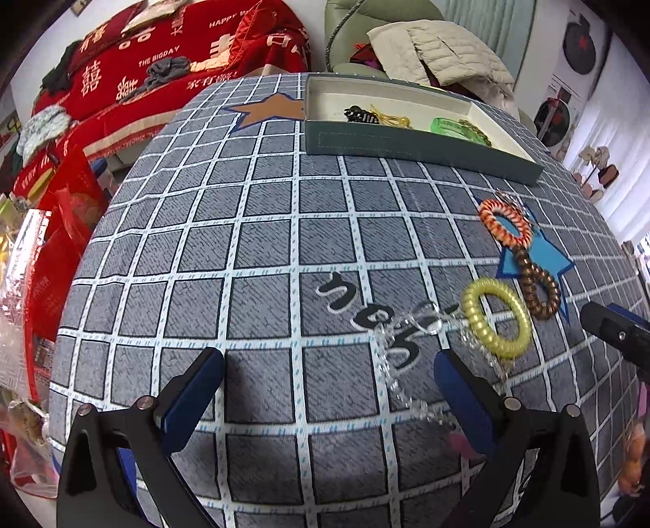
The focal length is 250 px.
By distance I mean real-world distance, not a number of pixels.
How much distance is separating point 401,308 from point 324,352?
0.160 ft

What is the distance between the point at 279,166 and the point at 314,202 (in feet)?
0.185

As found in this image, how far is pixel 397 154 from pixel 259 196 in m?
0.133

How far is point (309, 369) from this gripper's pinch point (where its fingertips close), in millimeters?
21

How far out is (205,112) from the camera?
27.2 cm

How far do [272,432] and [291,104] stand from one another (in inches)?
14.34

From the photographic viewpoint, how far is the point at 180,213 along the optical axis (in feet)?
0.540

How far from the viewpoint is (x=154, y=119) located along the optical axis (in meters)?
0.745

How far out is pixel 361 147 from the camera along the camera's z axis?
0.203m

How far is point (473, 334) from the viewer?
127 mm

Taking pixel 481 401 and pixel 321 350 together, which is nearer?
pixel 481 401

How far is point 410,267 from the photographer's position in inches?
5.84

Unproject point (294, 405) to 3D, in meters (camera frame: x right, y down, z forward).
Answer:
(-0.015, 0.059, 0.105)

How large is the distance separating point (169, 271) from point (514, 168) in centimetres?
34.6

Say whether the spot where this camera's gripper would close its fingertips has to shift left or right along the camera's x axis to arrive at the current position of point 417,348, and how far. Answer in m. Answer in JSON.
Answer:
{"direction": "right", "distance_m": 0.047}

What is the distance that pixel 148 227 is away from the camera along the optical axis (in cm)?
15.6

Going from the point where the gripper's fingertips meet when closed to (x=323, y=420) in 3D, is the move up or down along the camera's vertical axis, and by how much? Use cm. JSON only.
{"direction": "down", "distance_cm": 3.0}

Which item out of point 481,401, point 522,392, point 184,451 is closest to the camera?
point 481,401

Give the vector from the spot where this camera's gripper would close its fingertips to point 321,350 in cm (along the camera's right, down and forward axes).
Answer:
(-0.3, 0.1, -1.1)

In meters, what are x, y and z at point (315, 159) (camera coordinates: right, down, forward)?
(-0.011, -0.105, 0.205)

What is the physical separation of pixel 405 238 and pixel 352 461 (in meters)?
0.136

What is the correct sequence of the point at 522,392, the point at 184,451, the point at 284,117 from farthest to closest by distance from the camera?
1. the point at 284,117
2. the point at 522,392
3. the point at 184,451

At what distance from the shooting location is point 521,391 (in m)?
0.107

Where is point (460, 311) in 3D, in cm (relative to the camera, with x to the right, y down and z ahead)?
(8.0, 2.0, 13.4)

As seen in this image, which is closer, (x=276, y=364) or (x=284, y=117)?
(x=276, y=364)

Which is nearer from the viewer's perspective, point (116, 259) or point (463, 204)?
point (116, 259)

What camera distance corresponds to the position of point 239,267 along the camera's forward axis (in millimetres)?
142
